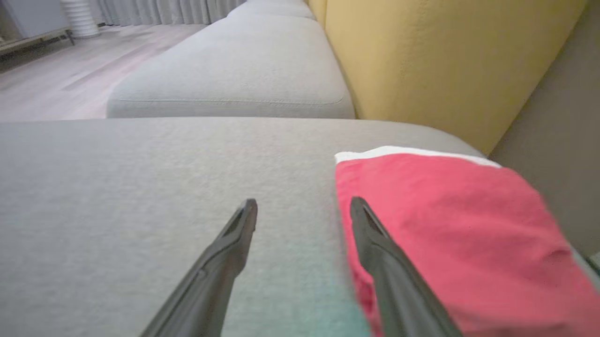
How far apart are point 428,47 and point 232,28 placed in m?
0.77

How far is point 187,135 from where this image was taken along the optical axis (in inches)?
11.44

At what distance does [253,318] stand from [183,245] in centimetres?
7.5

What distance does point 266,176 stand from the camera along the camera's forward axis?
23.3 centimetres

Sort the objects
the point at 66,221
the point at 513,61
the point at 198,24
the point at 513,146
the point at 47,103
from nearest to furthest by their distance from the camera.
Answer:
the point at 66,221 → the point at 513,61 → the point at 513,146 → the point at 47,103 → the point at 198,24

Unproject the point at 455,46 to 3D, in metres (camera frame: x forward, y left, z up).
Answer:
(0.376, -0.260, 0.236)

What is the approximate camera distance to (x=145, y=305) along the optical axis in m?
0.14

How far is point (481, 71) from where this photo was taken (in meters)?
0.40

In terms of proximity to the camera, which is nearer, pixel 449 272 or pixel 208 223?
pixel 449 272

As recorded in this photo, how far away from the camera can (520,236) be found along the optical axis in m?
0.13

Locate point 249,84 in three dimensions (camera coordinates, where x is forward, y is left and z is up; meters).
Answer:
(0.501, 0.110, 0.224)

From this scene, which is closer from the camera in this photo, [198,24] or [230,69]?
[230,69]

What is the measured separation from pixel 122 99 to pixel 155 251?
477 millimetres

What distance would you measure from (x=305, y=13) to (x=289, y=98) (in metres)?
1.34

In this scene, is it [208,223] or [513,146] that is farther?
[513,146]

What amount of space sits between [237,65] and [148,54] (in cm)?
190.4

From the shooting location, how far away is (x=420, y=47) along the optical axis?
0.39 meters

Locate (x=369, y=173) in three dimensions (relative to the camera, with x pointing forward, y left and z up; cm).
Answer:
(19.4, -5.8, 1.1)

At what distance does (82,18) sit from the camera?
222.2 cm

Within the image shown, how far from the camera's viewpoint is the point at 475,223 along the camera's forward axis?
14.4 centimetres

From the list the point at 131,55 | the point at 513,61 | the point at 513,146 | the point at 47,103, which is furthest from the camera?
the point at 131,55

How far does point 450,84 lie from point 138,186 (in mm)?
509

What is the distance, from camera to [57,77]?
4.864ft
